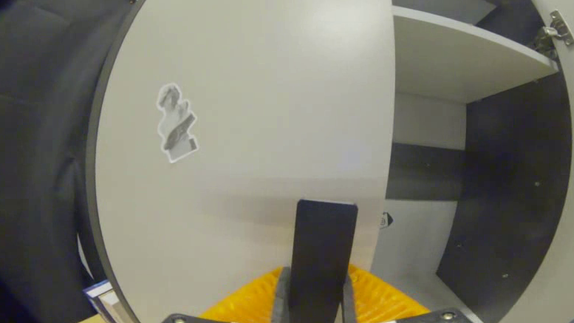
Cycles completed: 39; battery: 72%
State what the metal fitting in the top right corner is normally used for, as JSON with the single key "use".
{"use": "joining a door to its frame so that it can swing open and shut"}
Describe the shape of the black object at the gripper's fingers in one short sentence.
It is a long, narrow rectangle.
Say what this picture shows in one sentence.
A gripper with orange-yellow fingers and a black rectangular object is in front of a pale panel with a grey statue-like sticker, beside an open cabinet with a shelf inside.
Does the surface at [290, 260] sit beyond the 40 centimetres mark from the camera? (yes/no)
No
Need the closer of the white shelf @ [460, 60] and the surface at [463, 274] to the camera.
The white shelf @ [460, 60]
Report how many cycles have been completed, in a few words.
39 cycles
